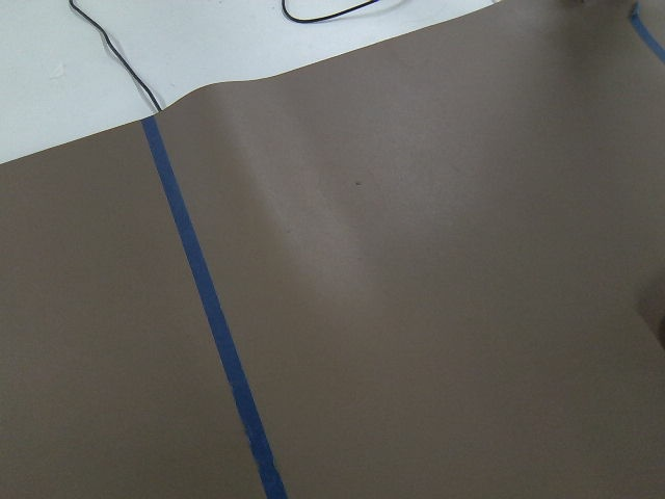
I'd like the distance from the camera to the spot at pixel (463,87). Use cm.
37.2 cm
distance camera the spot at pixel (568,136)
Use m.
0.352 m
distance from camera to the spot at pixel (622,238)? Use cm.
31.6 cm
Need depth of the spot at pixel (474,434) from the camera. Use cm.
26.6 cm
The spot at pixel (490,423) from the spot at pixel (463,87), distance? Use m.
0.245 m
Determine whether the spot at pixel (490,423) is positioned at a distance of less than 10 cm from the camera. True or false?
false
